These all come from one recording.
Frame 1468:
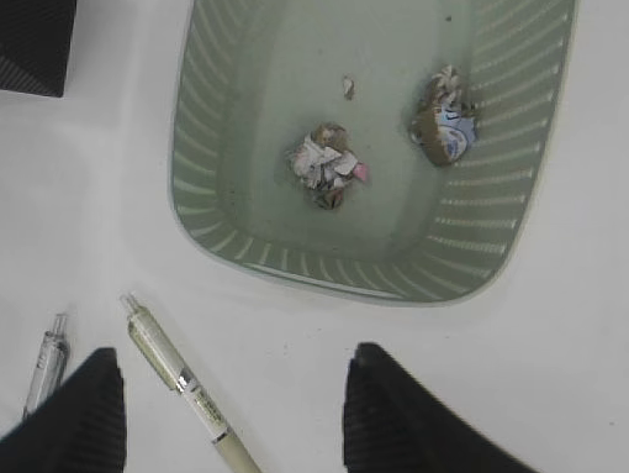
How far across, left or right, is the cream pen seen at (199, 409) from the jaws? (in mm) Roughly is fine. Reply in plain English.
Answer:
About 15 millimetres to the left.
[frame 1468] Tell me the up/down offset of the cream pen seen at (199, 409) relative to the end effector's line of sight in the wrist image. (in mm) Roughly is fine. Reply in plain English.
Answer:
152 millimetres down relative to the gripper axis.
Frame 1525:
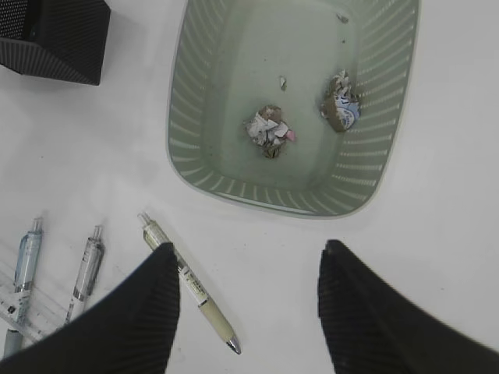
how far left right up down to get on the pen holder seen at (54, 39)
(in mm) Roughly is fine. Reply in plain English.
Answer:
124 millimetres to the left and 48 millimetres up should do it.
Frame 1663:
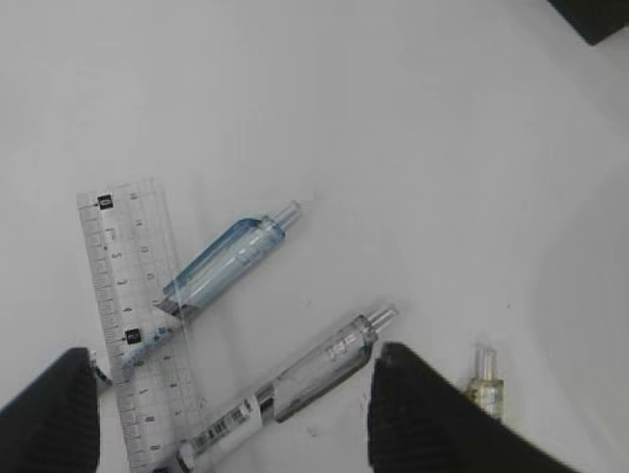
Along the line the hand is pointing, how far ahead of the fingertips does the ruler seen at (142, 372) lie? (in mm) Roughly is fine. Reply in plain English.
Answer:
Roughly 85 millimetres.
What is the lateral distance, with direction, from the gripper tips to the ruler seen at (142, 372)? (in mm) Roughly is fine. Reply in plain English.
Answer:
About 31 millimetres to the left.
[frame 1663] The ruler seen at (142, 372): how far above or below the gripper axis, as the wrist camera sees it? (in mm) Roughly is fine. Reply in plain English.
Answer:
About 65 millimetres down.
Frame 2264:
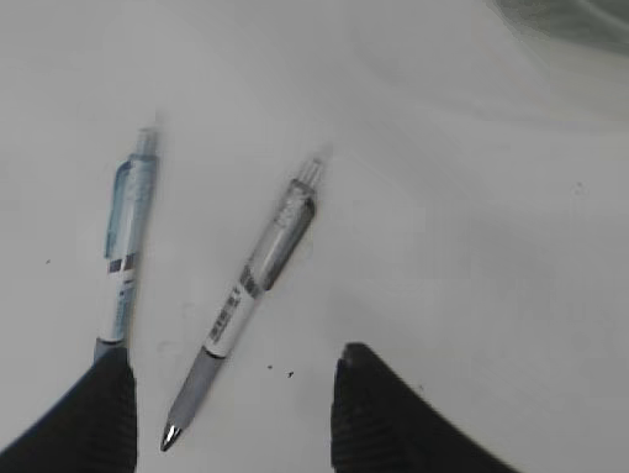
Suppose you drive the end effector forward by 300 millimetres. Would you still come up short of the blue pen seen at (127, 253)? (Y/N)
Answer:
N
